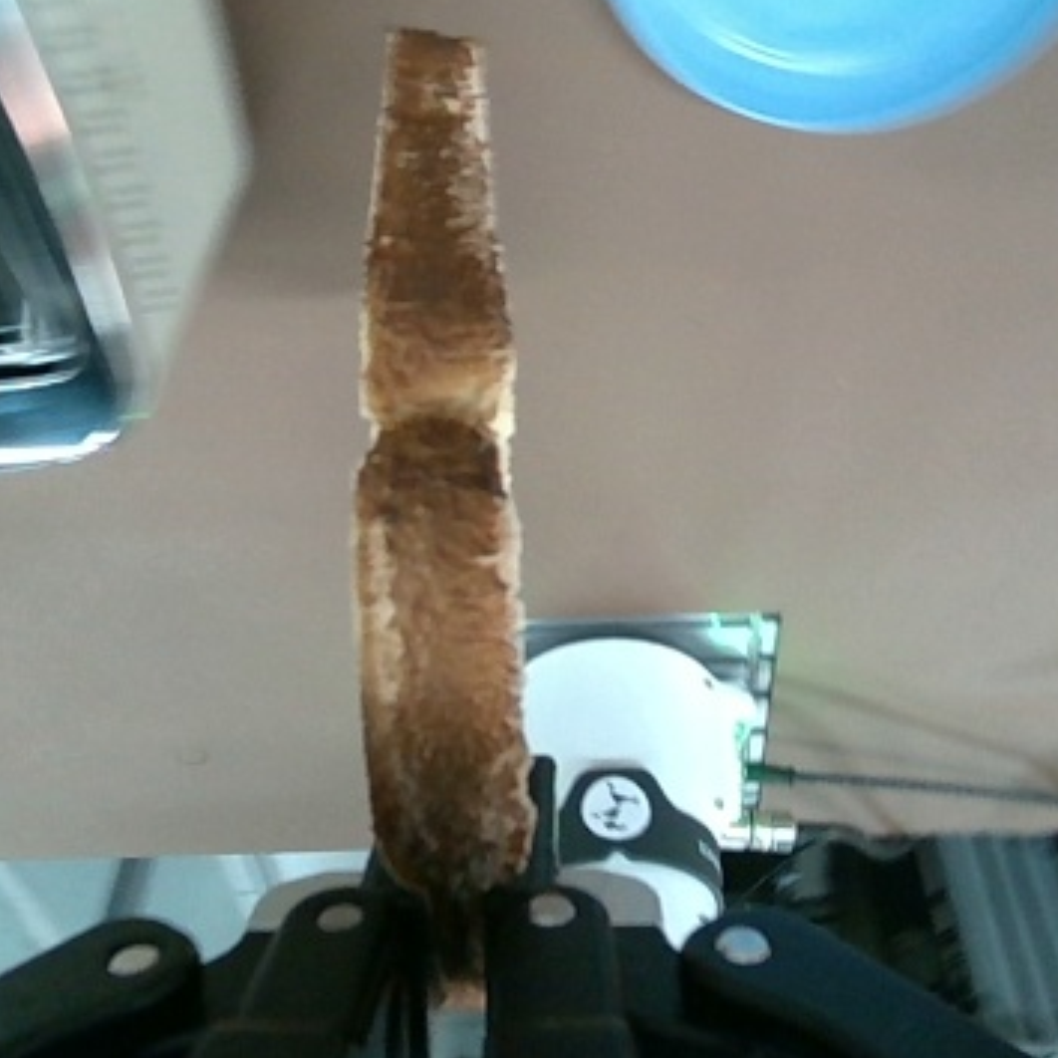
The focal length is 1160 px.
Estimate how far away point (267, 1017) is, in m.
0.095
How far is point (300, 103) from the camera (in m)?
0.504
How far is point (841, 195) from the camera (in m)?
0.533
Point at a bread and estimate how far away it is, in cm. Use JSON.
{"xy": [437, 536], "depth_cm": 11.6}
